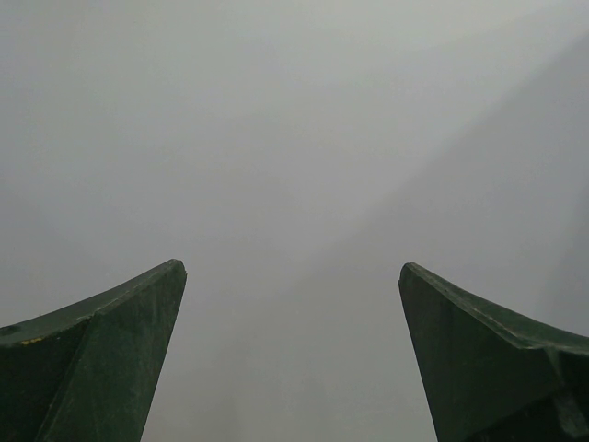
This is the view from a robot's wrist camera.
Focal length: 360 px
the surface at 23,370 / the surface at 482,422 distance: 0.098m
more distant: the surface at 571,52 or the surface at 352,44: the surface at 571,52
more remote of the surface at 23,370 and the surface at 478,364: the surface at 478,364
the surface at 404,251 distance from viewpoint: 0.472m
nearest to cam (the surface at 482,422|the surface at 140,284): the surface at 482,422
